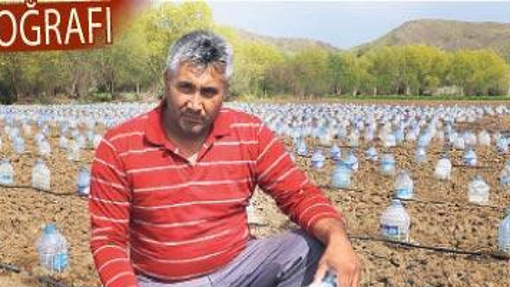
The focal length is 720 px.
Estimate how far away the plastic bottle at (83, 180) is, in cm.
916.4
